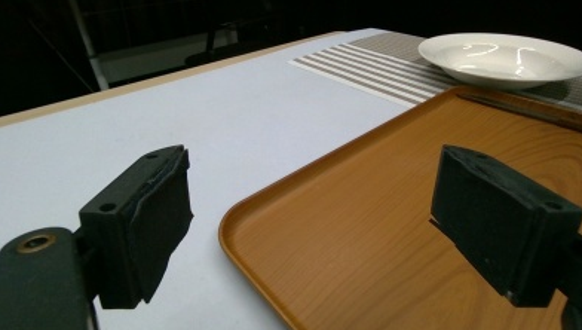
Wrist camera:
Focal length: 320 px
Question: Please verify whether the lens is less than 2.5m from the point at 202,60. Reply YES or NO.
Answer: YES

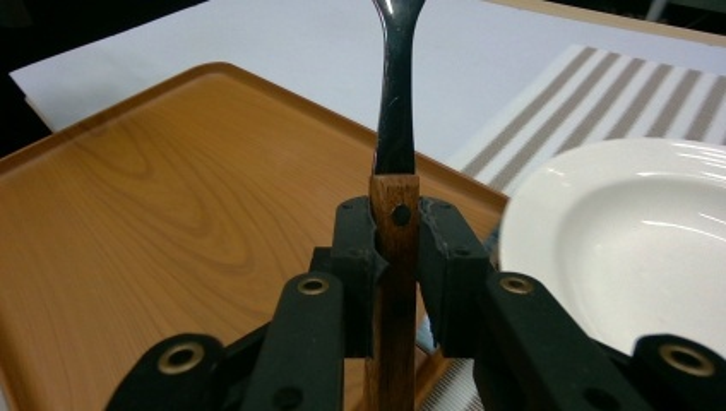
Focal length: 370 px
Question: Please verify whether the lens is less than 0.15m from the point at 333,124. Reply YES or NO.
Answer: NO

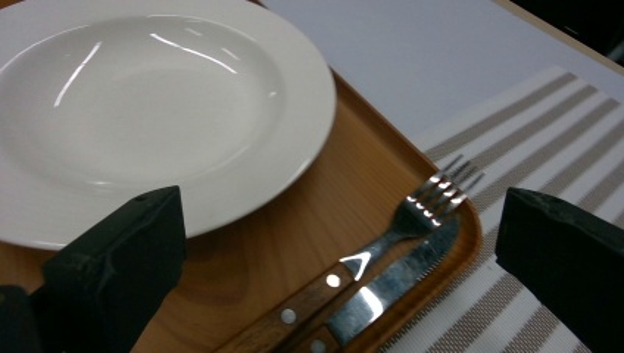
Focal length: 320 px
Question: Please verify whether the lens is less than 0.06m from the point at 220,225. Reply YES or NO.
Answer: NO

